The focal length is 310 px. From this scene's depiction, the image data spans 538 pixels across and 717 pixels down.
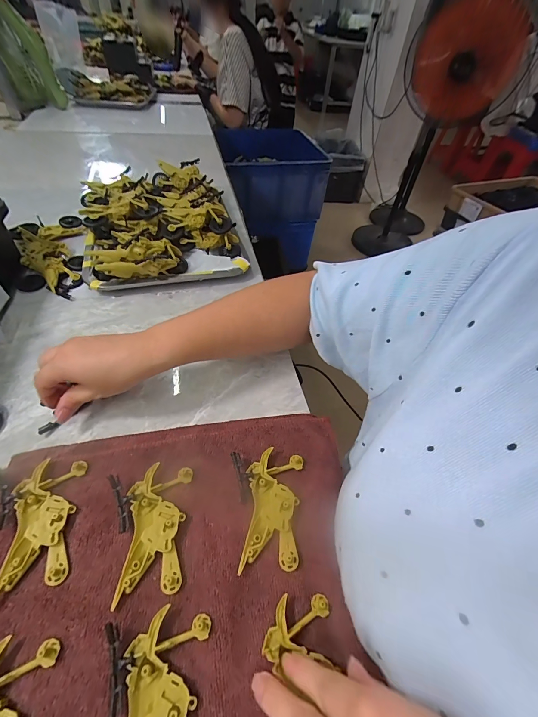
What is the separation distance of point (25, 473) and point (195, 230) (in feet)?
1.45

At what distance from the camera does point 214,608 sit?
23.9cm

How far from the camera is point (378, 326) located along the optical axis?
0.926ft

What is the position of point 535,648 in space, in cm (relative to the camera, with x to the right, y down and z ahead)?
(12.3, 13.4, 14.3)

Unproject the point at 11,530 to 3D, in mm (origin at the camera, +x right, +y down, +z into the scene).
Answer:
(-220, 147, 265)

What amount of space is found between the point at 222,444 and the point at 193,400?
0.07 m

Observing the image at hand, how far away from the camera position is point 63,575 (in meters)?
0.25

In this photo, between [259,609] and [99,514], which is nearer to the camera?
[259,609]

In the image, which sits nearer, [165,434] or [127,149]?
[165,434]

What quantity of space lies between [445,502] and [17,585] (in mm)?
319

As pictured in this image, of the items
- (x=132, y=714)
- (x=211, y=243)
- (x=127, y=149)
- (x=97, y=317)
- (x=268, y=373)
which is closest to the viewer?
(x=132, y=714)

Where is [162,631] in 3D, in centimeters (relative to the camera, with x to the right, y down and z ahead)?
(-7.9, 20.2, 23.0)

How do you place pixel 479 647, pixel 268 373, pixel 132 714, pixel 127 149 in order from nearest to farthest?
pixel 479 647 < pixel 132 714 < pixel 268 373 < pixel 127 149

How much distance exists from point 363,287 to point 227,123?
1650 millimetres

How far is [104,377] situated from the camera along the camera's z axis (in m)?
0.30

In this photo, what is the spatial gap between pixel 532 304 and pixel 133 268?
45.5cm

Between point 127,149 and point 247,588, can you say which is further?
point 127,149

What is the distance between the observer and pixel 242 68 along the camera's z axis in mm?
1379

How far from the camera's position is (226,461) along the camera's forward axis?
0.32 metres

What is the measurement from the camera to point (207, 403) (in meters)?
0.37

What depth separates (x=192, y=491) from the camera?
29.4 cm

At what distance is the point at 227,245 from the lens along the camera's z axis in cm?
54.9

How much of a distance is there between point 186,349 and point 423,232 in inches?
108.38
